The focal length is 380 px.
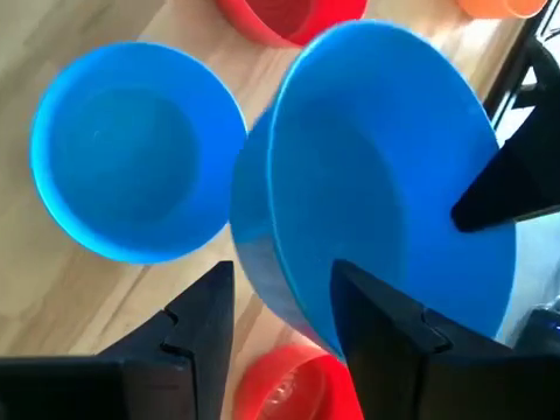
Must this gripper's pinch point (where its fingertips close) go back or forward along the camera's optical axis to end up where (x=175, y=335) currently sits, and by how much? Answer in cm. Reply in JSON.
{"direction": "back", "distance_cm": 4.7}

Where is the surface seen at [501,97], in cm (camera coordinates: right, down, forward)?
(25.2, -12.9, 45.3)

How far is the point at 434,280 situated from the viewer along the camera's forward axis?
0.172 meters

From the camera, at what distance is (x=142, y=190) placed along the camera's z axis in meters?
0.244

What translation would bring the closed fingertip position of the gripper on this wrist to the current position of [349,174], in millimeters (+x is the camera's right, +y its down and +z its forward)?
(29, -35, 64)

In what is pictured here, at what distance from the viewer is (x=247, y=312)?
307 millimetres

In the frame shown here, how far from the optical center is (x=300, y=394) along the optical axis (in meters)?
0.345

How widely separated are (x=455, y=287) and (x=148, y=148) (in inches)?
7.55

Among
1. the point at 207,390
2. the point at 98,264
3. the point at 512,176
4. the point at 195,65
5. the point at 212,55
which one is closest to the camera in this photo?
the point at 207,390

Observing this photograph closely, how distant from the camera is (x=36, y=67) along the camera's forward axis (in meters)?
0.205

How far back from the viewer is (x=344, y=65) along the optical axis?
14.5cm

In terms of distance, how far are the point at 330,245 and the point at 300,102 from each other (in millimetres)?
61

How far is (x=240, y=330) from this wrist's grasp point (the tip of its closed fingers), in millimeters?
214

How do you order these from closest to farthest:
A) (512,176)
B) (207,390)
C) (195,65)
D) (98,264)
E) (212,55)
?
(207,390), (512,176), (195,65), (98,264), (212,55)

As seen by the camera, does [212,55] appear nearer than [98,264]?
No

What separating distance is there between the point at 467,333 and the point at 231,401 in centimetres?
28.3

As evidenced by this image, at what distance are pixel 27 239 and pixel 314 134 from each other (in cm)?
17.9

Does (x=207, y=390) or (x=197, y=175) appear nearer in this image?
(x=207, y=390)

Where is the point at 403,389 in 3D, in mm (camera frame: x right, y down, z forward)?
(22, 32, 69)

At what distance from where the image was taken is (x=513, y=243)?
0.524ft

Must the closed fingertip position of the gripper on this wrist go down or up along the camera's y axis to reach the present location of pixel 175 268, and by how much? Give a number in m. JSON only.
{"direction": "down", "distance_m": 0.023}

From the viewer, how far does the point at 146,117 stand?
23.9 cm

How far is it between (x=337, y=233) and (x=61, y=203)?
14.6 centimetres

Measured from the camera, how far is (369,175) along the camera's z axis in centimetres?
17.9

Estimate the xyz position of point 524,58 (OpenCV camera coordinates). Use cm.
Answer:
(28.2, -17.5, 46.0)

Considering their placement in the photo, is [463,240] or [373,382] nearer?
[373,382]

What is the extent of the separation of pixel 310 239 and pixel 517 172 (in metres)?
0.083
